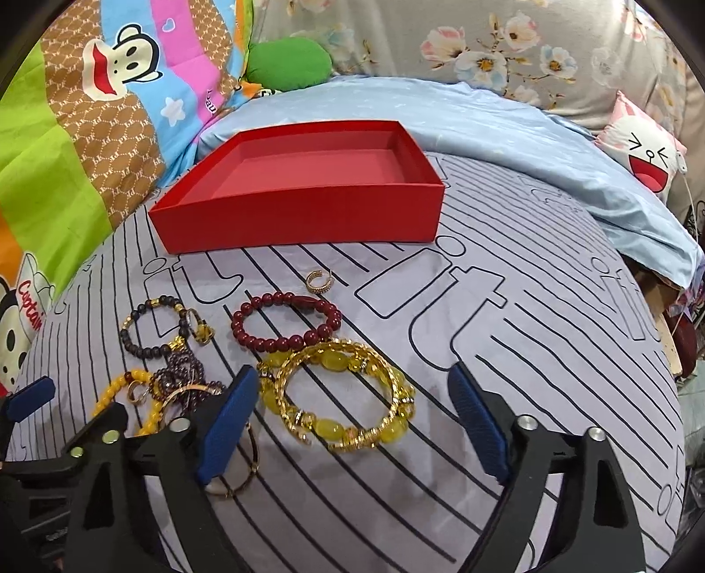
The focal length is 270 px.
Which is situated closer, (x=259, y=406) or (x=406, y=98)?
(x=259, y=406)

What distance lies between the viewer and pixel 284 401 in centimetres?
12.8

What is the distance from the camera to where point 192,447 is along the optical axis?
0.06 m

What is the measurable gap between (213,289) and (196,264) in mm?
42

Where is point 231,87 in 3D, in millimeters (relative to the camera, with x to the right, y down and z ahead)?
(-313, -535, 494)

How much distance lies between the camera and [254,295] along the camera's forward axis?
178 mm

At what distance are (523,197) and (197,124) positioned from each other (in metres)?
0.58

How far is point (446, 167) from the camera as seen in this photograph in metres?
0.32

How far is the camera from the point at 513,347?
0.475 ft

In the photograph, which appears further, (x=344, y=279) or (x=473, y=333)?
(x=344, y=279)

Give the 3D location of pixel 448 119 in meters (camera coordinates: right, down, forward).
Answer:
(0.181, -0.338, 0.417)

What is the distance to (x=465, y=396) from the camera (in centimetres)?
9.5

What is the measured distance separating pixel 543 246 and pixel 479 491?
0.716ft

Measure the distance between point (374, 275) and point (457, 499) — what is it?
0.15 m

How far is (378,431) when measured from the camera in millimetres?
116

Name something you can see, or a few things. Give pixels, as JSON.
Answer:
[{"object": "yellow-gold bangle", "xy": [336, 398]}]

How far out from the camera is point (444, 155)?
0.34m

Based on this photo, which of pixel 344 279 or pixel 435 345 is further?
pixel 344 279
